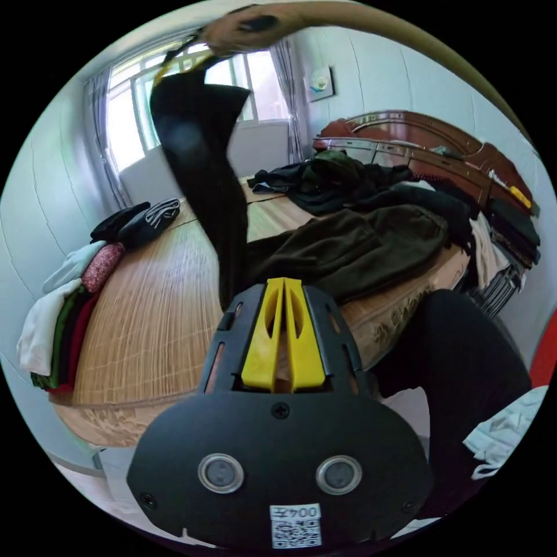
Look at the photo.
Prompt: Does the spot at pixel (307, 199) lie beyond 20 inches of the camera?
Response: Yep.

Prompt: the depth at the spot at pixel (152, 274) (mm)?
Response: The camera is 476 millimeters from the spot at pixel (152, 274).

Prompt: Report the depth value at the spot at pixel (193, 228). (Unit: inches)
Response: 27.2 inches or so.

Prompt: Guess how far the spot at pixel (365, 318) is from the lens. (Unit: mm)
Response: Somewhere near 287 millimeters.

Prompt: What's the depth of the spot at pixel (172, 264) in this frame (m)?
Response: 0.499 meters from the camera.

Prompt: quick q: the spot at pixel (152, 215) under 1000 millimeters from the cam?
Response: Yep.

